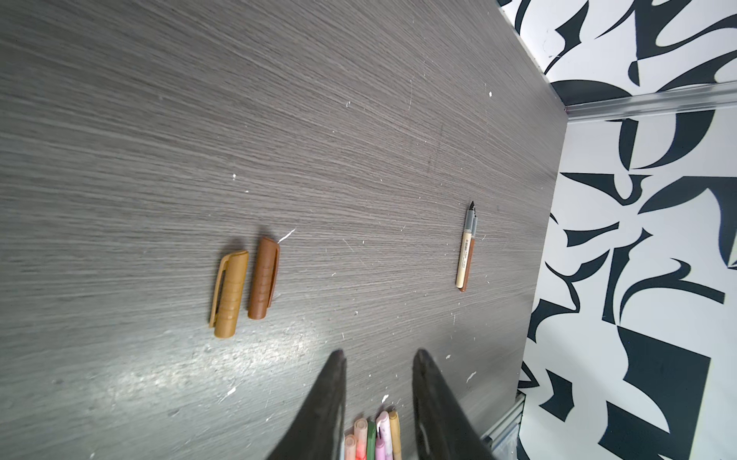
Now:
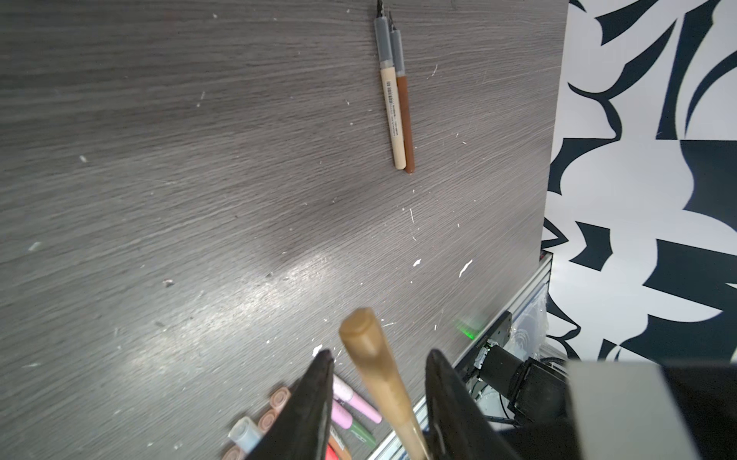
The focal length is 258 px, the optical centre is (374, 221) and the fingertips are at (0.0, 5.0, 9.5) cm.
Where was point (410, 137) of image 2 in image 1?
[468, 270]
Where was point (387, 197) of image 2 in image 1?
[447, 302]
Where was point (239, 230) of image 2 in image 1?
[389, 295]
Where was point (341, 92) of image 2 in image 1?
[446, 238]
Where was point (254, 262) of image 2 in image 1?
[385, 316]
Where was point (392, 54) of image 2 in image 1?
[472, 227]
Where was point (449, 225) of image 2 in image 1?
[469, 336]
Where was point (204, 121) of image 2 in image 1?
[399, 238]
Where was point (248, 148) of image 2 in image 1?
[407, 254]
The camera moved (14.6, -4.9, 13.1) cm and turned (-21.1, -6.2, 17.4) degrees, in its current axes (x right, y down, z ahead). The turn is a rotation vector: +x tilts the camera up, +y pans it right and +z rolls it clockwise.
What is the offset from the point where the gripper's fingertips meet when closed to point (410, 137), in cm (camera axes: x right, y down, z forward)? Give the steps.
Same point in image 1: (468, 270)
Lens distortion: small
Without the rotation = (468, 270) rotated by (21.1, 6.2, -17.4) degrees = (499, 138)
Shift in x = 499 - 410 = 89 px
Pixels from centre = 499 - 374 = 125 px
Depth = (focal length · move right - pixels from centre · move ahead) / shift = (258 · 14.6 - 125 · 13.1) / 89 = (3766.8 - 1637.5) / 89 = 2129.3 / 89 = 23.9 cm
Right of the camera ≈ 3.3 cm
Down from the camera ≈ -7.3 cm
Offset = (right, down, depth) - fingertips = (3.3, -7.3, 23.9) - (0.0, 5.0, 9.5) = (3.3, -12.3, 14.4) cm
Is that point where the fingertips would close? no
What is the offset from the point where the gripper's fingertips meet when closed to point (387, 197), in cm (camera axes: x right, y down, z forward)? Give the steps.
Same point in image 1: (447, 302)
Lens distortion: small
Without the rotation = (447, 302) rotated by (21.1, 6.2, -17.4) degrees = (482, 177)
Shift in x = 482 - 387 = 95 px
Pixels from centre = 482 - 374 = 108 px
Depth = (focal length · move right - pixels from centre · move ahead) / shift = (258 · 14.6 - 108 · 13.1) / 95 = (3766.8 - 1414.8) / 95 = 2352 / 95 = 24.8 cm
Right of the camera ≈ 1.3 cm
Down from the camera ≈ -2.1 cm
Offset = (right, down, depth) - fingertips = (1.3, -2.1, 24.8) - (0.0, 5.0, 9.5) = (1.3, -7.1, 15.3) cm
Is that point where the fingertips would close? no
